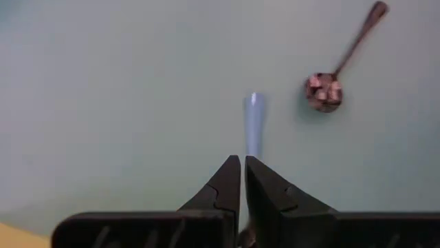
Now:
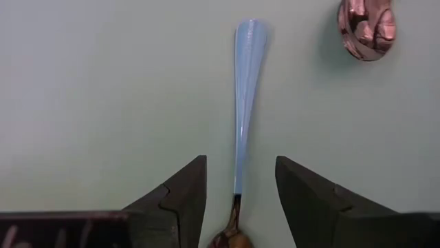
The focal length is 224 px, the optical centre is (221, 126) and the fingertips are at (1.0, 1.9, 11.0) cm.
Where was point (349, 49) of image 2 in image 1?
[314, 107]
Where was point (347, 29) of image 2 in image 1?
[310, 95]
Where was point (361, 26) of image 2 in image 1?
[318, 92]
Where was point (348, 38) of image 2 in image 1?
[312, 100]
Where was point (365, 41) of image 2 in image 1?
[322, 101]
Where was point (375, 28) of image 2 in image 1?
[326, 93]
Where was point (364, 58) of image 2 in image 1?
[322, 111]
